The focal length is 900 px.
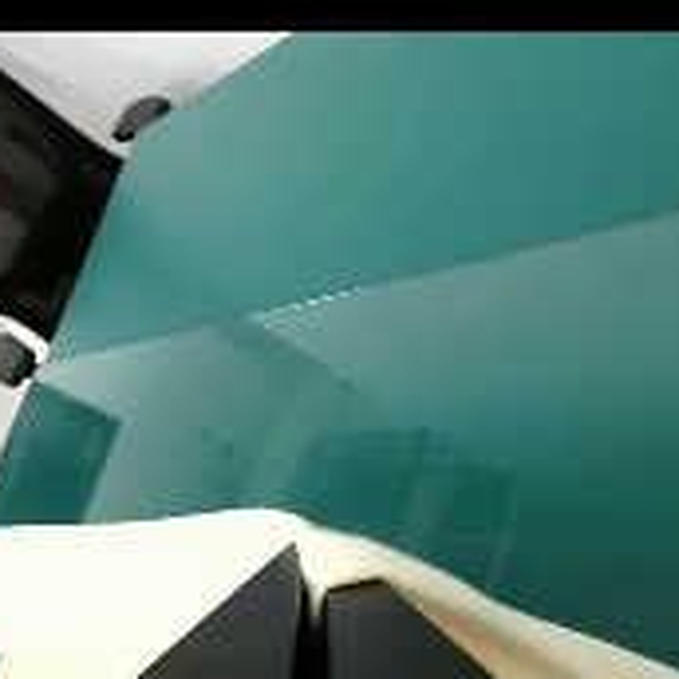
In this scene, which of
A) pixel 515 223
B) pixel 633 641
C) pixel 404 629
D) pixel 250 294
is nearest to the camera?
pixel 404 629

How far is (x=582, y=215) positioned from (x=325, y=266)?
204 mm

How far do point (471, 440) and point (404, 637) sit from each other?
0.329 metres

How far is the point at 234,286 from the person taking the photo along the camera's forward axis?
0.705m

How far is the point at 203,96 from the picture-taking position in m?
0.965

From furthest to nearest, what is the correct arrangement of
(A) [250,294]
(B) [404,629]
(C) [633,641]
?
(A) [250,294] > (C) [633,641] > (B) [404,629]

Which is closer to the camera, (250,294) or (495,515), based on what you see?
(495,515)

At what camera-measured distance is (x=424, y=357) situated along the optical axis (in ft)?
1.631

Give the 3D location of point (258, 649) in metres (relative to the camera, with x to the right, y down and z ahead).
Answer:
(-0.010, 0.039, 0.112)

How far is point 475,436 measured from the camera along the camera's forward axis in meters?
0.439

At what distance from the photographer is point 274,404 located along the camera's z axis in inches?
23.05

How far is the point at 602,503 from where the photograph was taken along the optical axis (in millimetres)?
370

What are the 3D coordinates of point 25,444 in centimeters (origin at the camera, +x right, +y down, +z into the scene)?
(-31.7, 10.5, 89.0)

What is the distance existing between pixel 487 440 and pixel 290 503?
0.463 ft

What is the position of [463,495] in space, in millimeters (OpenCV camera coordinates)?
(58, 73, 425)

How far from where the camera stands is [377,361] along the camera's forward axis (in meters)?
0.526

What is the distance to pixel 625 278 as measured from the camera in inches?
16.61

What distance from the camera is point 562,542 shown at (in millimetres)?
373

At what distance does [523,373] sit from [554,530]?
87 mm

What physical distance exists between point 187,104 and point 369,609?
92.8 centimetres

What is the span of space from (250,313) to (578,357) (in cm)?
30.2

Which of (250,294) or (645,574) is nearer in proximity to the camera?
(645,574)

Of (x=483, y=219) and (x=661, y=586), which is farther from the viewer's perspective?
(x=483, y=219)
